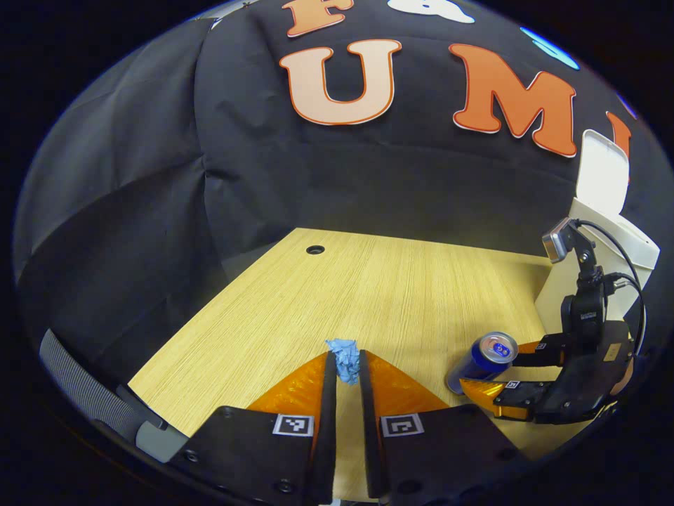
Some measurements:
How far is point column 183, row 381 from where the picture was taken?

25.5 cm

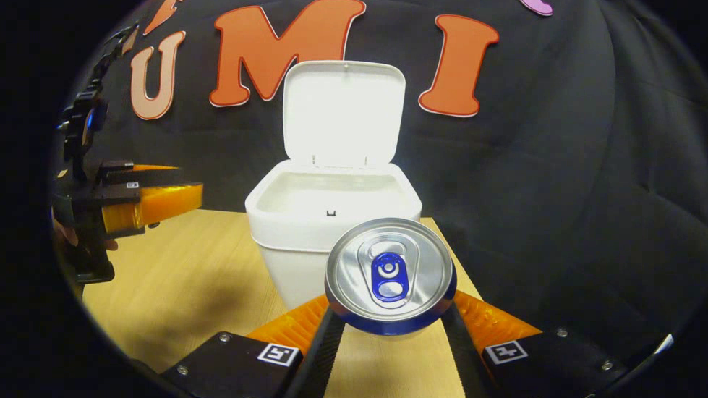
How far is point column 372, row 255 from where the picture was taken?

10.5 cm

